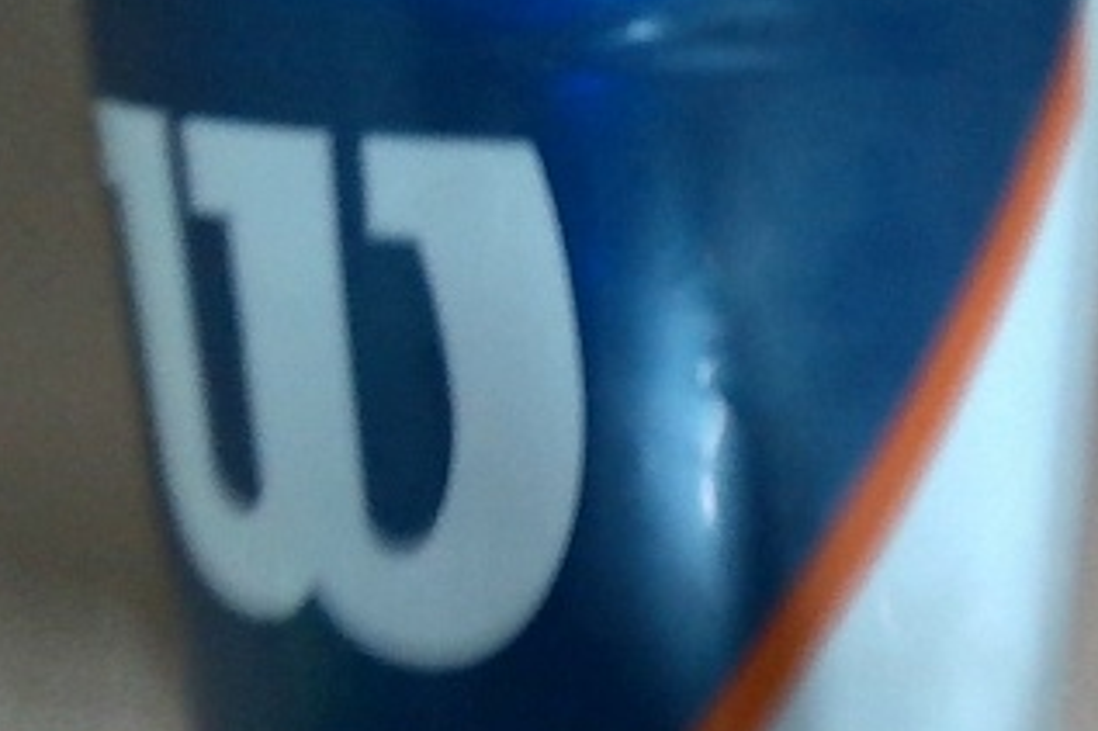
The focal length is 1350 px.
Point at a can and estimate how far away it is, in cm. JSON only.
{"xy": [611, 77], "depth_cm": 8.3}
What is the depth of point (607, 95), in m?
0.08
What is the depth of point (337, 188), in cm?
8.7
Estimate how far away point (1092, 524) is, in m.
0.19
